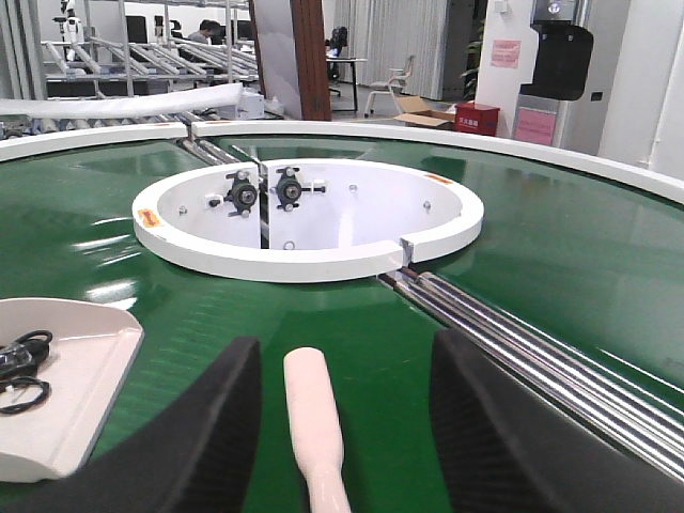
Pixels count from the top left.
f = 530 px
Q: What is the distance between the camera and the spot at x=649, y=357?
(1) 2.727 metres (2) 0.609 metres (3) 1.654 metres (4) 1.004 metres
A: 2
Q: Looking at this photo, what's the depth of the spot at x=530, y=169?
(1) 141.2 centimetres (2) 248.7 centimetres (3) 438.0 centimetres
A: 1
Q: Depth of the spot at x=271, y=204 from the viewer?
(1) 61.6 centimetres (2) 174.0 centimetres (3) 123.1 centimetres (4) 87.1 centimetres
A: 3
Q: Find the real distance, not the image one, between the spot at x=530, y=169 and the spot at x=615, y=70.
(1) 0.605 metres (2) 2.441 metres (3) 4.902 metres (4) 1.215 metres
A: 2
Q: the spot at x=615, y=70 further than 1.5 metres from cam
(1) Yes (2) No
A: 1
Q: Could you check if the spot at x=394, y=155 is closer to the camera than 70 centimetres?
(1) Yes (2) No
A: 2
